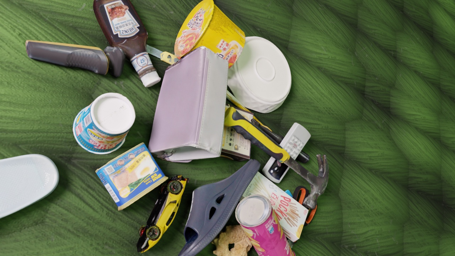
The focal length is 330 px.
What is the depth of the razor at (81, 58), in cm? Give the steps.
Opposite edges: (25, 46), (124, 63)
Real size across the view ≈ 18.5 cm
Size in the image = √((124 - 25)² + (63 - 46)²) = 100 px
Depth = focal length × real size / size in the image = 330 × 18.5 / 100 = 61.0 cm
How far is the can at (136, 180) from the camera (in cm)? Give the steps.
Opposite edges: (107, 191), (154, 159)
Real size across the view ≈ 10.4 cm
Size in the image = √((154 - 107)² + (191 - 159)²) = 57 px
Depth = focal length × real size / size in the image = 330 × 10.4 / 57 = 60.2 cm
